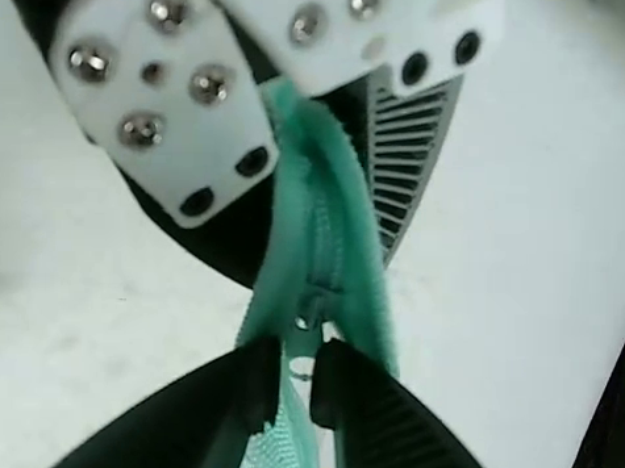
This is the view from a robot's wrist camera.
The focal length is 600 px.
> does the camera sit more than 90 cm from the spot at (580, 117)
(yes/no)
no
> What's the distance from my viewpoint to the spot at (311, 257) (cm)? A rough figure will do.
14 cm
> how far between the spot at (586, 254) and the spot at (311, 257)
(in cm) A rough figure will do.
33 cm
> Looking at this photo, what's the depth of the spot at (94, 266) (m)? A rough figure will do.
0.25 m
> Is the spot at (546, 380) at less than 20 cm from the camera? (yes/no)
no
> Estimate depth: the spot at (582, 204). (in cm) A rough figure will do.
40 cm
